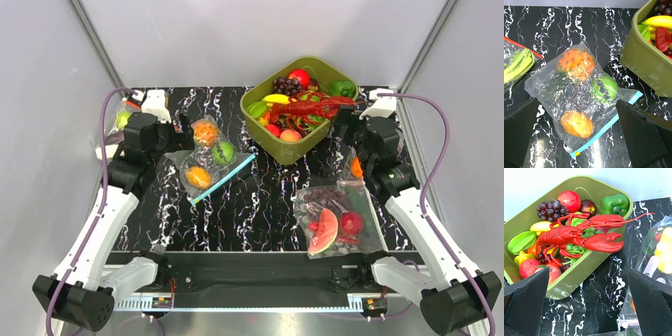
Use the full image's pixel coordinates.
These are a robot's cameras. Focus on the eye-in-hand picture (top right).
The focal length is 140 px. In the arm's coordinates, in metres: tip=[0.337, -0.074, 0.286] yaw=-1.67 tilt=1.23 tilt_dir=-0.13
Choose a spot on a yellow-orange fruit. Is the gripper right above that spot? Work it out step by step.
Yellow-orange fruit: at (576, 123)
Spot straight below the gripper: (570, 121)
Offset right in the picture ≈ 0.018 m
Offset up in the picture ≈ -0.004 m
Picture right, in the arm's axes = (cos(yaw), sin(yaw)) = (cos(-1.67), sin(-1.67)) = (-0.099, -0.995)
Picture up, in the arm's axes = (-sin(yaw), cos(yaw)) = (0.995, -0.099)
Move = offset right * picture right + offset up * picture up = 0.018 * (-0.099, -0.995) + (-0.004) * (0.995, -0.099) = (-0.006, -0.018) m
New position = tip + move = (0.337, -0.074) + (-0.006, -0.018) = (0.331, -0.092) m
Distance to move = sqrt((-0.006)^2 + (-0.018)^2) = 0.019 m
Lined up (within 0.02 m)? 0.019 < 0.02, so yes
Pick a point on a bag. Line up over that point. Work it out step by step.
Bag: at (568, 93)
Spot straight below the gripper: (570, 121)
Offset right in the picture ≈ -0.008 m
Offset up in the picture ≈ 0.072 m
Picture right, in the arm's axes = (cos(yaw), sin(yaw)) = (cos(-1.67), sin(-1.67)) = (-0.099, -0.995)
Picture up, in the arm's axes = (-sin(yaw), cos(yaw)) = (0.995, -0.099)
Move = offset right * picture right + offset up * picture up = -0.008 * (-0.099, -0.995) + 0.072 * (0.995, -0.099) = (0.072, 0.001) m
New position = tip + move = (0.337, -0.074) + (0.072, 0.001) = (0.409, -0.073) m
Distance to move = sqrt(0.072^2 + 0.001^2) = 0.072 m
Already lined up (within 0.02 m)? 0.072 >= 0.02, so no
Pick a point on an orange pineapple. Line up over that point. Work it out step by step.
Orange pineapple: at (576, 63)
Spot straight below the gripper: (570, 121)
Offset right in the picture ≈ 0.009 m
Offset up in the picture ≈ 0.143 m
Picture right, in the arm's axes = (cos(yaw), sin(yaw)) = (cos(-1.67), sin(-1.67)) = (-0.099, -0.995)
Picture up, in the arm's axes = (-sin(yaw), cos(yaw)) = (0.995, -0.099)
Move = offset right * picture right + offset up * picture up = 0.009 * (-0.099, -0.995) + 0.143 * (0.995, -0.099) = (0.141, -0.023) m
New position = tip + move = (0.337, -0.074) + (0.141, -0.023) = (0.478, -0.097) m
Distance to move = sqrt(0.141^2 + (-0.023)^2) = 0.143 m
Already lined up (within 0.02 m)? 0.143 >= 0.02, so no
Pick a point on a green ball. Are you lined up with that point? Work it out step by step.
Green ball: at (604, 89)
Spot straight below the gripper: (570, 121)
Offset right in the picture ≈ 0.086 m
Offset up in the picture ≈ 0.083 m
Picture right, in the arm's axes = (cos(yaw), sin(yaw)) = (cos(-1.67), sin(-1.67)) = (-0.099, -0.995)
Picture up, in the arm's axes = (-sin(yaw), cos(yaw)) = (0.995, -0.099)
Move = offset right * picture right + offset up * picture up = 0.086 * (-0.099, -0.995) + 0.083 * (0.995, -0.099) = (0.074, -0.094) m
New position = tip + move = (0.337, -0.074) + (0.074, -0.094) = (0.411, -0.168) m
Distance to move = sqrt(0.074^2 + (-0.094)^2) = 0.120 m
Lined up (within 0.02 m)? 0.120 >= 0.02, so no
